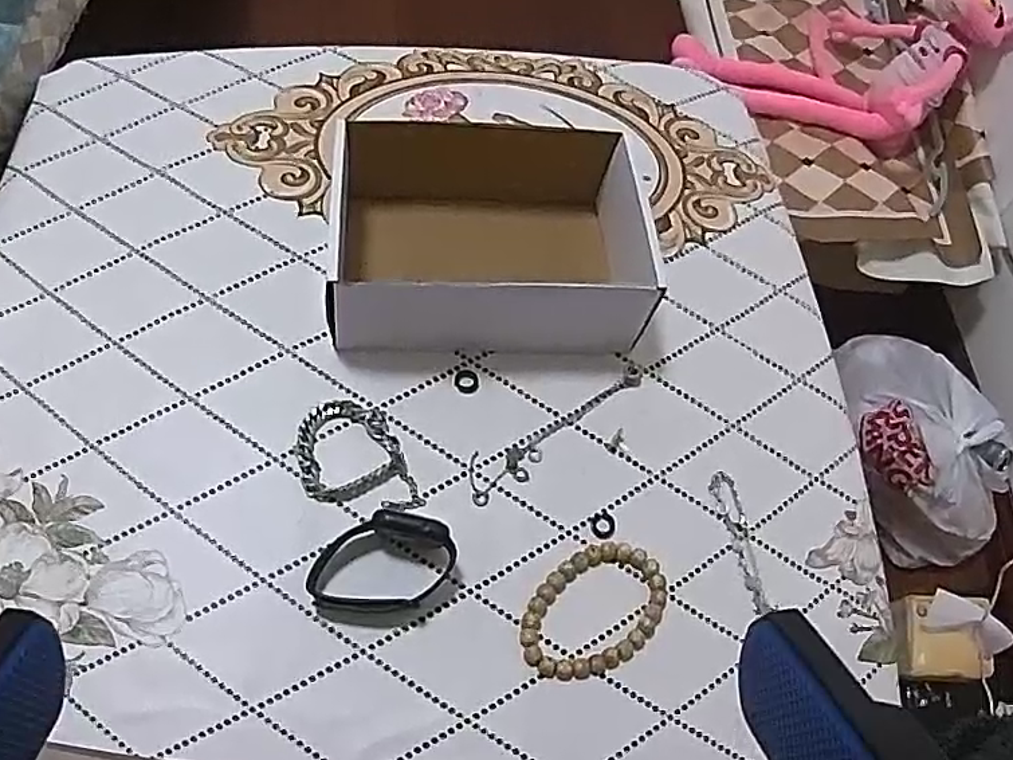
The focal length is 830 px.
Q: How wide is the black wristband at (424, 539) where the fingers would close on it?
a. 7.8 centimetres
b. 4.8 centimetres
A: a
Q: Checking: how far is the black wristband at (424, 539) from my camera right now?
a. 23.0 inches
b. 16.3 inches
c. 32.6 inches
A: b
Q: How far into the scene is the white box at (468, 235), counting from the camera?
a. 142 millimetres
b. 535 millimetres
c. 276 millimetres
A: b
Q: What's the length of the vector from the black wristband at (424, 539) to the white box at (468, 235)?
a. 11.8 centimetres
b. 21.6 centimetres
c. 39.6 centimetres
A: b
